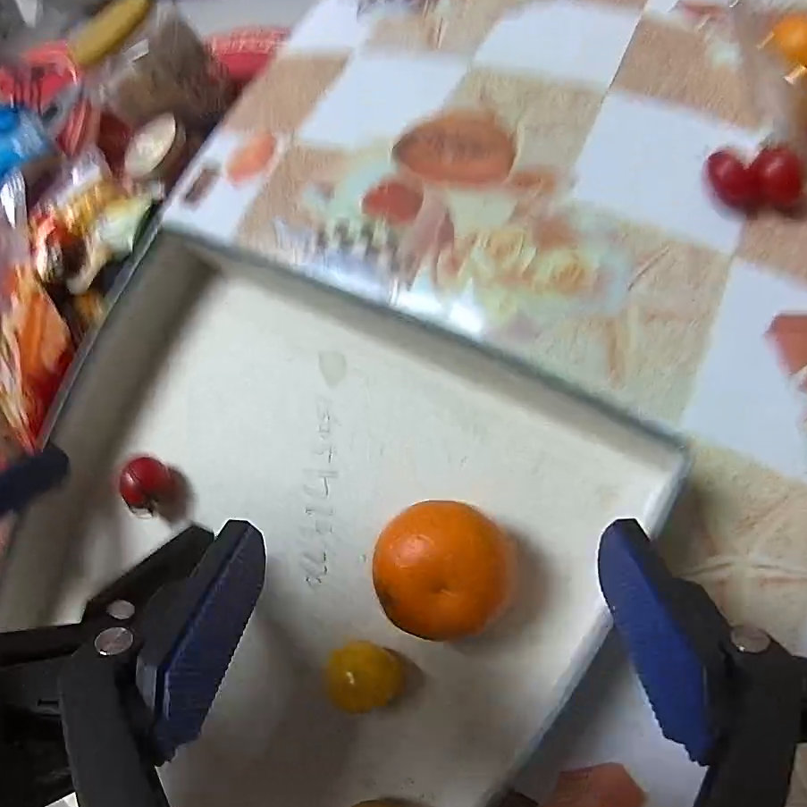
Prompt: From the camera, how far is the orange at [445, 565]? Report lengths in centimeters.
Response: 13.1 cm

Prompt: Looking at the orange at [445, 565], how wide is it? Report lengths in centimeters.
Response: 3.7 cm

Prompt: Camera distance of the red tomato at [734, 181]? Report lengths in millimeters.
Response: 158 mm

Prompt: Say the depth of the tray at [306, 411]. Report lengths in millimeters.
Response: 190 mm

